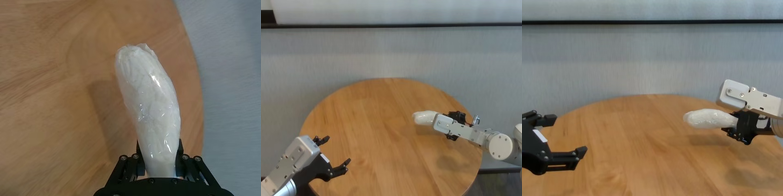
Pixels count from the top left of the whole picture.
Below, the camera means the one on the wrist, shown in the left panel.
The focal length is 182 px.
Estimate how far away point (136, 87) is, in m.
0.13
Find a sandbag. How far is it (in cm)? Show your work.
Pixel: (149, 109)
Edges: (133, 45), (174, 174)
Span in pixels = √((174 - 133)² + (174 - 45)²) = 135 px
True span ≈ 10.3 cm
Depth = focal length × true span / span in pixels = 182 × 10.3 / 135 = 13.9 cm
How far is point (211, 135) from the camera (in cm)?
47.1
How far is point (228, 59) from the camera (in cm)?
40.3
